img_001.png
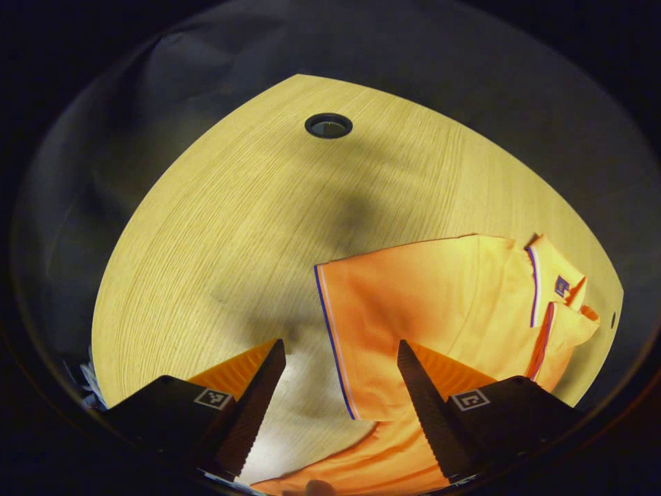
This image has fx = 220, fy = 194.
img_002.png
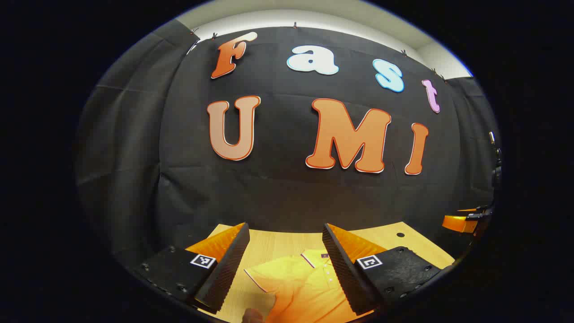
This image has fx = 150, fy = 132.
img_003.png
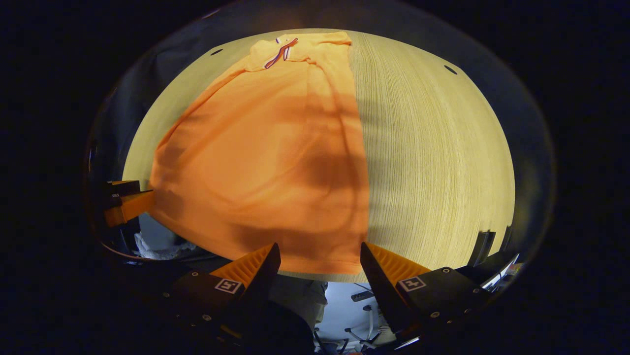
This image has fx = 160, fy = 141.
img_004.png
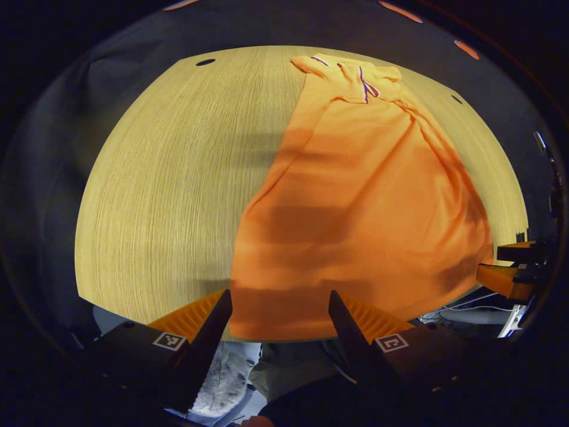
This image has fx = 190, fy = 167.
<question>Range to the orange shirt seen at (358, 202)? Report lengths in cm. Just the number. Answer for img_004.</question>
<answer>20.6</answer>
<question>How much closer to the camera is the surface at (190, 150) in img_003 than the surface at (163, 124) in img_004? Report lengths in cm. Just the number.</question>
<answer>7.2</answer>
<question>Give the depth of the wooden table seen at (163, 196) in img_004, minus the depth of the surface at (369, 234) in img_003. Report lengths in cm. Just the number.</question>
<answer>5.4</answer>
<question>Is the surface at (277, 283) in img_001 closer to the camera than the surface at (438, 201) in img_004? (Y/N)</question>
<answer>Y</answer>
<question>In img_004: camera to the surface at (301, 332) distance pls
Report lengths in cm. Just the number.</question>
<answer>16.1</answer>
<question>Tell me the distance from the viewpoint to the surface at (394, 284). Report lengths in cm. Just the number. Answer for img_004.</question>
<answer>17.9</answer>
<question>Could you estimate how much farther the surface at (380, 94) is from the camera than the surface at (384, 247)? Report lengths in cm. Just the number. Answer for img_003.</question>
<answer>3.9</answer>
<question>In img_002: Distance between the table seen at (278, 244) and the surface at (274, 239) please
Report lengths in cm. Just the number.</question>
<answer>4.3</answer>
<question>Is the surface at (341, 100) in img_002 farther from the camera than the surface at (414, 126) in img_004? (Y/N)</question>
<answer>Y</answer>
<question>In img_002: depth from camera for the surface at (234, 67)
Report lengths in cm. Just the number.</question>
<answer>51.9</answer>
